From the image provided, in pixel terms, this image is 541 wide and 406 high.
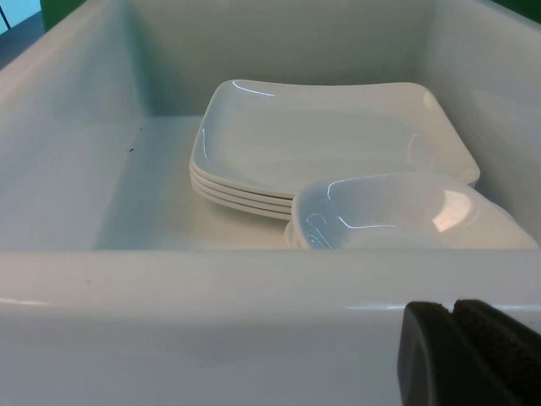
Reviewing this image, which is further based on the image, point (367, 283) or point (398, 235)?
point (398, 235)

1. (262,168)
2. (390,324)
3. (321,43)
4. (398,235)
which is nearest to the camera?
(390,324)

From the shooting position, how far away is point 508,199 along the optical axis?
419mm

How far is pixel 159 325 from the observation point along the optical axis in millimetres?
145

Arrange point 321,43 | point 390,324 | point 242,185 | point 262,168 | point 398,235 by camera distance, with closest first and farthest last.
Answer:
point 390,324
point 398,235
point 242,185
point 262,168
point 321,43

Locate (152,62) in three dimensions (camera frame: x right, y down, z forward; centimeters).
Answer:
(-13.6, -16.1, 58.3)

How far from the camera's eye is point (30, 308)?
14.4cm

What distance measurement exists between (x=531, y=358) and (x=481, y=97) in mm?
427

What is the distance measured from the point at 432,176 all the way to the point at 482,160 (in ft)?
0.52

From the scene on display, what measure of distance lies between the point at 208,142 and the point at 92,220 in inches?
4.78

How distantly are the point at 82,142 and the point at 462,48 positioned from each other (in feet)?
1.23

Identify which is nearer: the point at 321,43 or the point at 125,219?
the point at 125,219

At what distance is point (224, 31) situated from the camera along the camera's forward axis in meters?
0.57

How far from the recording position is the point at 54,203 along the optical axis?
33.6 cm

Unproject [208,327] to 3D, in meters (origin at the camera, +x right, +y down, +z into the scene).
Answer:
(-0.018, 0.036, 0.145)

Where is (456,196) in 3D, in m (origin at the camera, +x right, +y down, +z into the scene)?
(0.114, -0.004, 0.320)

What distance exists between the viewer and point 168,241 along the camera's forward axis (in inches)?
15.36

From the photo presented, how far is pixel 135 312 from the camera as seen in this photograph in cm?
14.4

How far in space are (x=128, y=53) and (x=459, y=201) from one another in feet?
1.29

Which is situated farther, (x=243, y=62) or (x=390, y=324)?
(x=243, y=62)

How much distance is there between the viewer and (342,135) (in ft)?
1.63

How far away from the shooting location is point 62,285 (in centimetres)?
14.9

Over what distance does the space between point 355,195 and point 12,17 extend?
42.89 inches
